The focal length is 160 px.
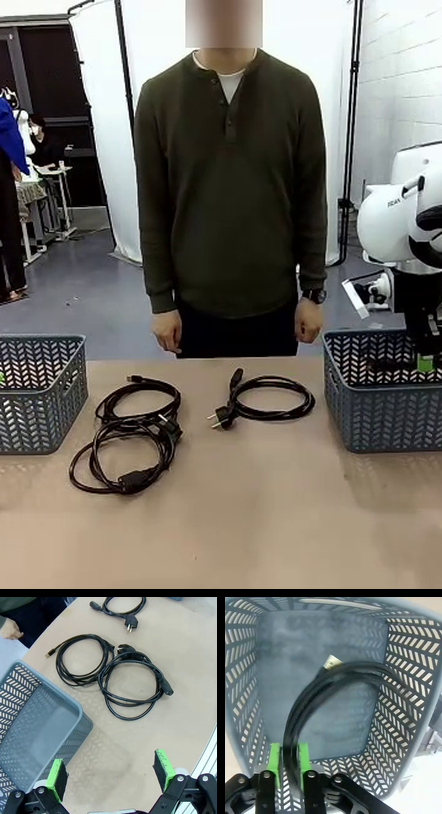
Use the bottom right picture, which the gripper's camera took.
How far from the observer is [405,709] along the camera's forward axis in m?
0.222

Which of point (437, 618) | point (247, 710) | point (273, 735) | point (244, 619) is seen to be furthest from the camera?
point (273, 735)

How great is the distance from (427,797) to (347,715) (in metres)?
0.733

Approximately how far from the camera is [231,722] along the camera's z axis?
133 mm

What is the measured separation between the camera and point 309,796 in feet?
0.253

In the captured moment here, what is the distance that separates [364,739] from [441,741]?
1.786 meters

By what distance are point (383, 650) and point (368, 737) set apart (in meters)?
0.180

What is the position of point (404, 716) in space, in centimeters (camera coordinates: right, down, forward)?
(10.3, 1.6, 22.7)

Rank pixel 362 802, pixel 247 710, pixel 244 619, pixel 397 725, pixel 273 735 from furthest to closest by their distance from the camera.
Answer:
pixel 273 735 → pixel 397 725 → pixel 247 710 → pixel 244 619 → pixel 362 802

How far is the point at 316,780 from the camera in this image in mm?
90

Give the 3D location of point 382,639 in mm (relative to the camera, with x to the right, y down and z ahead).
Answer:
(78, -108, 245)

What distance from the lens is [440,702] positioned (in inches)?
44.10

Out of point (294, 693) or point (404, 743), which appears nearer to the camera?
point (404, 743)

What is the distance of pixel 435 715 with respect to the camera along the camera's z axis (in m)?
1.152

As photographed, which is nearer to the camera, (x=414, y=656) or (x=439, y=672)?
(x=439, y=672)

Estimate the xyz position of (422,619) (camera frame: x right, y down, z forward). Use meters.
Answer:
(0.099, -0.097, 0.147)

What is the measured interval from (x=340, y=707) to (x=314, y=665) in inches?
3.61

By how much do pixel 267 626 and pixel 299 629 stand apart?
4.6 cm

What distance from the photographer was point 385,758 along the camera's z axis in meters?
0.278

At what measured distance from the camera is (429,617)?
0.127 m

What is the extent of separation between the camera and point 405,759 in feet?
0.726

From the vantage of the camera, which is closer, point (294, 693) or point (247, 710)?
point (247, 710)

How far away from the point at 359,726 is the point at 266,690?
18.8 centimetres
